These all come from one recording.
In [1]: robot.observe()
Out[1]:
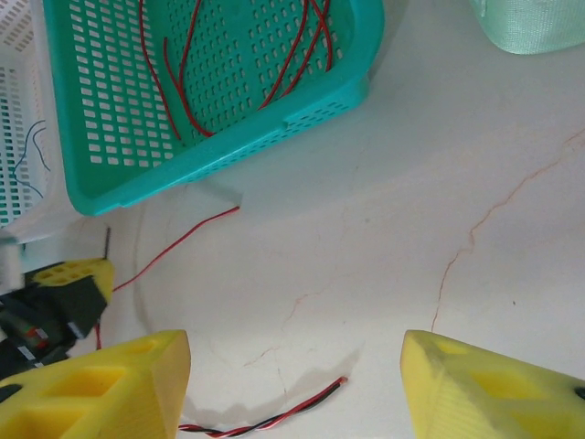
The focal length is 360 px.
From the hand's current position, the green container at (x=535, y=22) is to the right.
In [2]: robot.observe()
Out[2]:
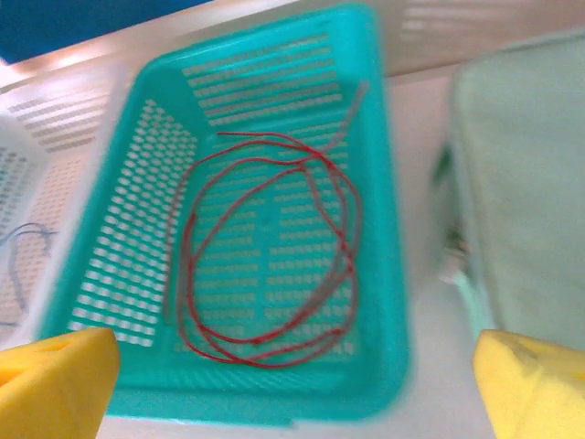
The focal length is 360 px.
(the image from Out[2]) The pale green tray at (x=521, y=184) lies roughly 20.1 centimetres from the fingertips.
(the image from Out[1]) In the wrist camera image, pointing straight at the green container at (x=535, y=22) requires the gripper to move up.
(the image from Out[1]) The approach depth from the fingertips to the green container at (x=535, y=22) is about 14.5 centimetres.
